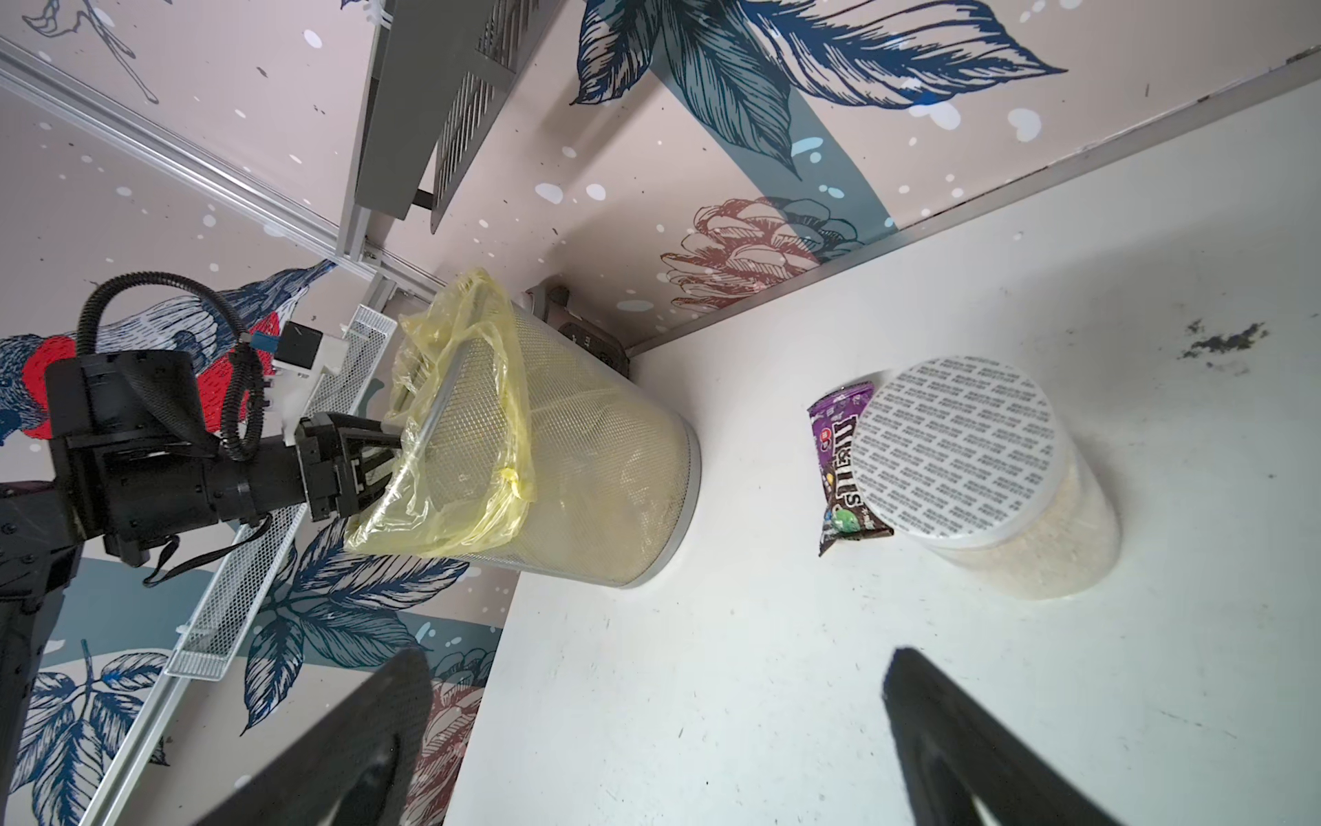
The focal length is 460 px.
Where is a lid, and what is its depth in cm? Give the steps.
Position in the image: (956, 466)
Edge pixels: (926, 361), (987, 543)
Apparent size = √((987 - 926)² + (543 - 361)²) = 192 px
Actual size ≈ 8.3 cm
Distance from the camera = focal length × actual size / apparent size = 460 × 8.3 / 192 = 19.9 cm
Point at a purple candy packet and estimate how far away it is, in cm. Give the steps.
Position in the image: (850, 520)
Edge pixels: (835, 390), (855, 539)
Apparent size = √((855 - 835)² + (539 - 390)²) = 150 px
Actual size ≈ 11.9 cm
Distance from the camera = focal length × actual size / apparent size = 460 × 11.9 / 150 = 36.5 cm
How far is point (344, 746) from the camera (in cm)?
7.1
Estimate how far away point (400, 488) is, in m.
0.328
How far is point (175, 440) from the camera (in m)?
0.340
